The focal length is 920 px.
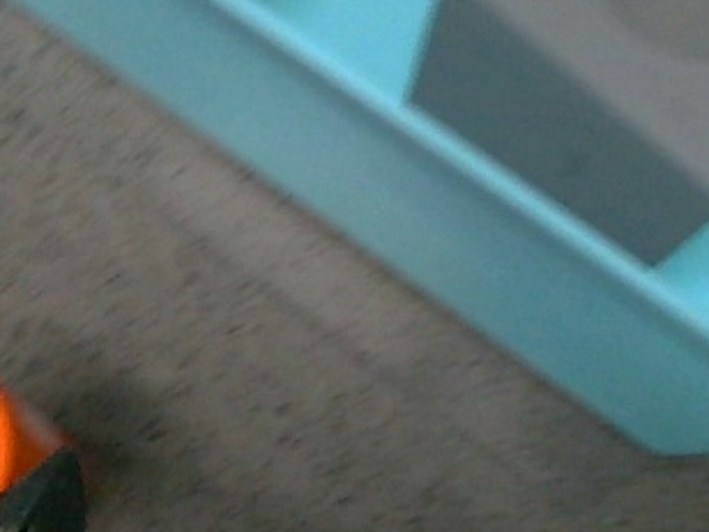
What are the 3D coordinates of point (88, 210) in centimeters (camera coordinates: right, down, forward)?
(-8.1, -1.7, 28.0)

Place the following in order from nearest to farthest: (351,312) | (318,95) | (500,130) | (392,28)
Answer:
(318,95)
(500,130)
(351,312)
(392,28)

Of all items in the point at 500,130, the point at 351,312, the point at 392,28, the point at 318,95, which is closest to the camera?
the point at 318,95

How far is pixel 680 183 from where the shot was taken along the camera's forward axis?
0.704ft

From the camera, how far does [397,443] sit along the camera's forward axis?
0.868 ft

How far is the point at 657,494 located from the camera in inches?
10.48

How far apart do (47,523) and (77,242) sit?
0.20 meters

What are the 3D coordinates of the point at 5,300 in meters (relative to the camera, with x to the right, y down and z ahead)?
(-0.102, 0.010, 0.269)

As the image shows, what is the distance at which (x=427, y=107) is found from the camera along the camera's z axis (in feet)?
0.90

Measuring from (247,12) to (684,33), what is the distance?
0.12 m

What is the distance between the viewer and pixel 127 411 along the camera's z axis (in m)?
0.26

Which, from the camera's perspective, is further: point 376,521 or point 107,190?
point 107,190

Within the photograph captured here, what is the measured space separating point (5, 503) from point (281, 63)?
133 millimetres

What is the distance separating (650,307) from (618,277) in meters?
0.01

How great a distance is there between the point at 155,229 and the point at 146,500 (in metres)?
0.08

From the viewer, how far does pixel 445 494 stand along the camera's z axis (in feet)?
0.86

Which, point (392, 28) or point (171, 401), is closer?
point (171, 401)

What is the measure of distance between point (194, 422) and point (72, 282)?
0.184 feet

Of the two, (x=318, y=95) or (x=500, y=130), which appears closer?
(x=318, y=95)

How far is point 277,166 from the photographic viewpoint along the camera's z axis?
267 mm

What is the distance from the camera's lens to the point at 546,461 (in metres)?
0.27

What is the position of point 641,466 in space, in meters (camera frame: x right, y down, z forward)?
(0.084, 0.059, 0.268)

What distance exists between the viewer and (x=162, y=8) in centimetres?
22.0
